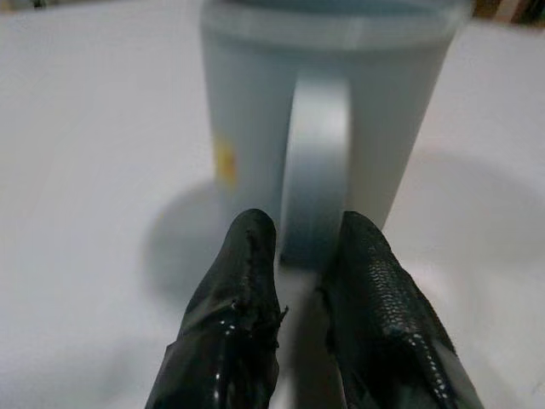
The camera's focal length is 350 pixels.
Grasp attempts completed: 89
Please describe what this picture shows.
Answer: The picture shows a blurry, close view of a pale mug on a white surface, with two black gripper fingers on either side of the lower end of its handle.
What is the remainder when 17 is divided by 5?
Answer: The remainder is 2.
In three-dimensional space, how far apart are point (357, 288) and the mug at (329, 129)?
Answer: 31 mm.
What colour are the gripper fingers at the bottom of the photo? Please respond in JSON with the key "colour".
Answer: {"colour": "black"}
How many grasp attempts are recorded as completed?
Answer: 89 grasp attempts
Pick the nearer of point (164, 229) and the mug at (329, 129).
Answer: The mug at (329, 129).
